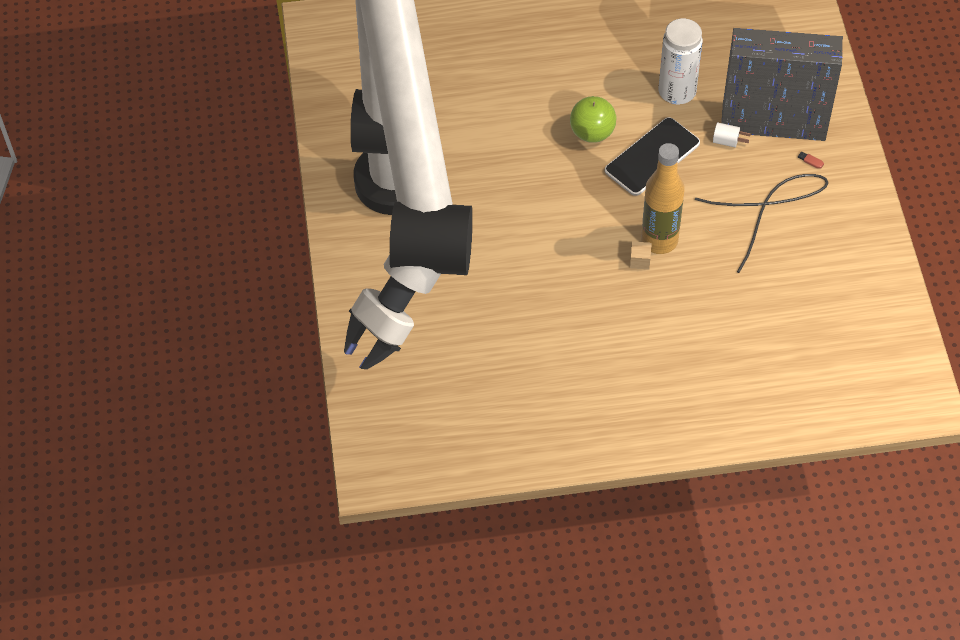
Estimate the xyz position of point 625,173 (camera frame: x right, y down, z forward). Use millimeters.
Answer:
(238, -239, 3182)

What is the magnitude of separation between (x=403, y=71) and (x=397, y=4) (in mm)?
97

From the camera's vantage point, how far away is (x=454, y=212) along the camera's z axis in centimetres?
273.5

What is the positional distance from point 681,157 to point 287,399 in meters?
1.130

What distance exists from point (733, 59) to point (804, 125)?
199 mm

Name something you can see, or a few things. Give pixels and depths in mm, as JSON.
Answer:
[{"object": "cube", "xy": [640, 255], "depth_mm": 3068}, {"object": "phone", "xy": [646, 153], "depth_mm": 3203}]

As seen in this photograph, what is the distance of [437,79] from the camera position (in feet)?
10.841

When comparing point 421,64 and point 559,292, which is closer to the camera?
point 421,64

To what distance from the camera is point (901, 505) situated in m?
3.803

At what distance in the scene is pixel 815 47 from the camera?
10.076 ft

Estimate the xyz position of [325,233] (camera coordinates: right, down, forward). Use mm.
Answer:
(-249, -139, 3139)

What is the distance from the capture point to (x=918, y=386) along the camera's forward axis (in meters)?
2.968

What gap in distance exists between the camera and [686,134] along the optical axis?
126.86 inches

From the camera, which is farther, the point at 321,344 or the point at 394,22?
the point at 321,344

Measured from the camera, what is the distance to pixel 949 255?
4.113 metres

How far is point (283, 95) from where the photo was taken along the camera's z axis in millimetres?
4375

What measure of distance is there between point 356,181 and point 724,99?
0.618m
